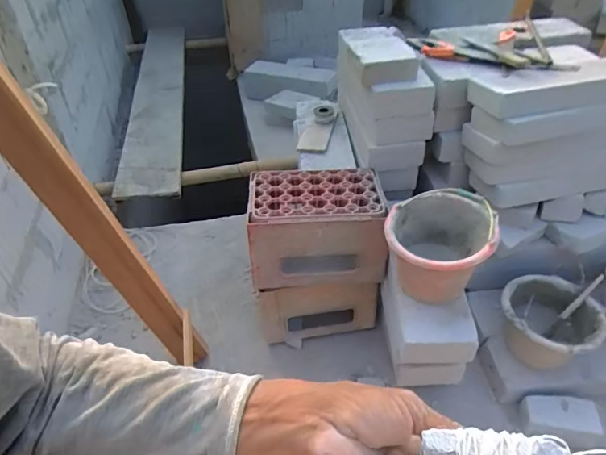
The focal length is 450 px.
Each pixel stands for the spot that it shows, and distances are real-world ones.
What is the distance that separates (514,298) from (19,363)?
152.5 centimetres

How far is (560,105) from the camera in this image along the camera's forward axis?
4.418 feet

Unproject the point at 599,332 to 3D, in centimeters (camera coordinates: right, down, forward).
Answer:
(88.4, 31.3, 131.8)

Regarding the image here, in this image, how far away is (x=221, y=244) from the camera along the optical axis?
2.202m

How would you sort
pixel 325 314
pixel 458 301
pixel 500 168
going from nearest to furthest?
pixel 458 301, pixel 500 168, pixel 325 314

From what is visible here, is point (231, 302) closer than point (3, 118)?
No

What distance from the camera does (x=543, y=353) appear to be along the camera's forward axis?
58.99 inches

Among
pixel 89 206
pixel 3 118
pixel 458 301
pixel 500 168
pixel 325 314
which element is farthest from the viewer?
pixel 325 314

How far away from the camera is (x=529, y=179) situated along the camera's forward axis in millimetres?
1480

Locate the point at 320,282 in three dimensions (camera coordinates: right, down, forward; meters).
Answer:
(0.060, 0.188, 1.537)

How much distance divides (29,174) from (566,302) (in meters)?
1.625

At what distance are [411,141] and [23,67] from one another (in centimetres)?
148.2

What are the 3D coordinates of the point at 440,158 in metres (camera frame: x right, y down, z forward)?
(0.516, -0.259, 1.679)

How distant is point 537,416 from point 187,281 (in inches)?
58.46

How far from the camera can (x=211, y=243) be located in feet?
7.217

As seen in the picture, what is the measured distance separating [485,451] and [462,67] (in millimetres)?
1512

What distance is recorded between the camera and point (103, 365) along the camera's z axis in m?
0.348

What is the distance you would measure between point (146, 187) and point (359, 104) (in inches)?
49.79

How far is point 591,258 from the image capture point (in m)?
1.701

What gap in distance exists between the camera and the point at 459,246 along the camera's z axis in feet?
4.450

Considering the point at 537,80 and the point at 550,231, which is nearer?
the point at 537,80

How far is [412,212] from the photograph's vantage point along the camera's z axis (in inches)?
52.42
